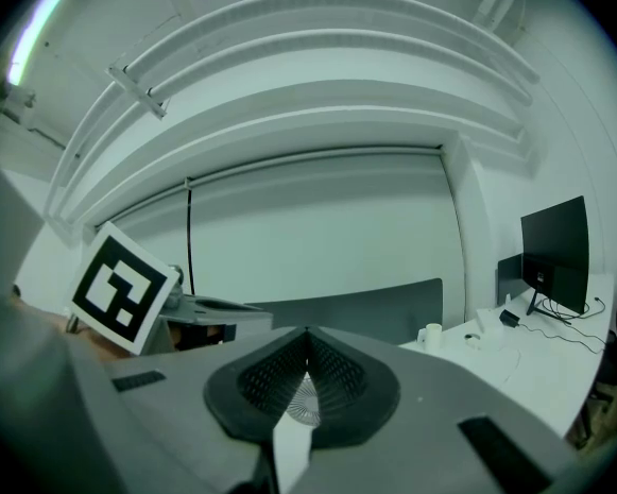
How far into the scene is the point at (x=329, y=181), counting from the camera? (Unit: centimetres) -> roughly 86.6 centimetres
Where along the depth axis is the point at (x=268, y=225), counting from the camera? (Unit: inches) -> roughly 34.3 inches
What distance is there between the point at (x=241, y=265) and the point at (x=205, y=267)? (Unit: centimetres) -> roughly 25.6 centimetres
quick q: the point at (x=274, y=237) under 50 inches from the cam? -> yes
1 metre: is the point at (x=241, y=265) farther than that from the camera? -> no
